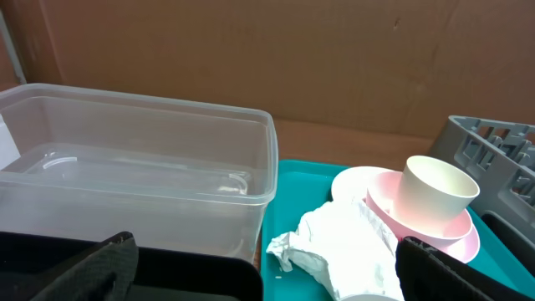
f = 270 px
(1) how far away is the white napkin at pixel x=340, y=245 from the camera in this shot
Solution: Estimated at 26.5 cm.
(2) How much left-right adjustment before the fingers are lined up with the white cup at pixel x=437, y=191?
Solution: About 17.8 cm to the right.
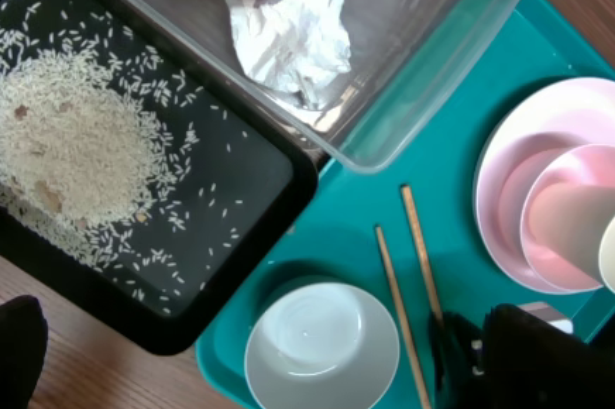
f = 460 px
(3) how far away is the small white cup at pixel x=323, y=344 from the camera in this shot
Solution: Estimated at 38.9 cm.
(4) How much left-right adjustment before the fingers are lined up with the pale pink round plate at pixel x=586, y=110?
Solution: About 27.2 cm to the right.
